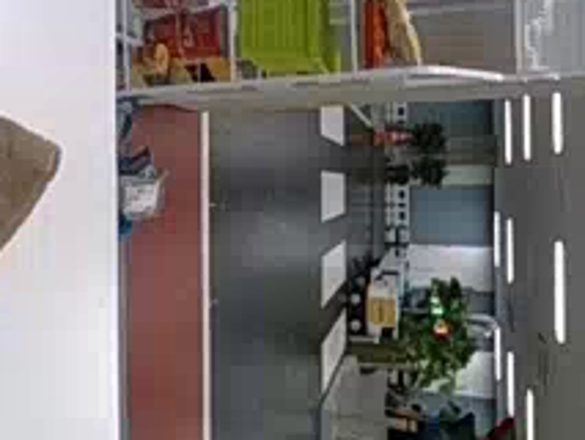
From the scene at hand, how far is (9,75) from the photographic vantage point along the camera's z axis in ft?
1.208

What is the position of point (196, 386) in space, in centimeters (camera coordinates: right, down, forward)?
(-49.8, 84.1, 304.5)

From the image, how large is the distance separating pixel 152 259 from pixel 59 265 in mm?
2123

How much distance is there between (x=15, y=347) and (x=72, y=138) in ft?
0.531

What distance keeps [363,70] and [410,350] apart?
317.85 inches

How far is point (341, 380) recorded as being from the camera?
8.027 metres

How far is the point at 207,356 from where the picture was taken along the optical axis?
3205 mm

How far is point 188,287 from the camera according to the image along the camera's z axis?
2915 millimetres

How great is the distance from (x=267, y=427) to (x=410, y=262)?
11350 mm

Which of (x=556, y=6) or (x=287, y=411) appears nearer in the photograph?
(x=556, y=6)

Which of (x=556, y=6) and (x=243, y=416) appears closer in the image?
(x=556, y=6)

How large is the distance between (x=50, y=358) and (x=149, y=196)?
168.0 cm

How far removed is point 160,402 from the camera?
261.6 cm

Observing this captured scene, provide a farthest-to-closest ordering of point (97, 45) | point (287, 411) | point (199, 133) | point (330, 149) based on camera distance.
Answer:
point (330, 149) → point (287, 411) → point (199, 133) → point (97, 45)

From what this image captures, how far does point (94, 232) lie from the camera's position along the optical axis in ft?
1.560

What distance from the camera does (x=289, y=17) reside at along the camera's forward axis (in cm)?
133.1

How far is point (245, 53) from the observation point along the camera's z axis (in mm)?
1367

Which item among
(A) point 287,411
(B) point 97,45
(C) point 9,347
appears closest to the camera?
(C) point 9,347

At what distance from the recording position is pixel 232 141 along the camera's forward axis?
3.597 meters

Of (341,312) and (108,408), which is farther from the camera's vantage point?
(341,312)

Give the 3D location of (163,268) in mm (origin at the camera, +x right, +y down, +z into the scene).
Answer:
(-580, 214, 2614)

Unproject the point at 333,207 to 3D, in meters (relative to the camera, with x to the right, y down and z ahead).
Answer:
(0.461, -0.162, 7.486)

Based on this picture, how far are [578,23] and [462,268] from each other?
14222mm
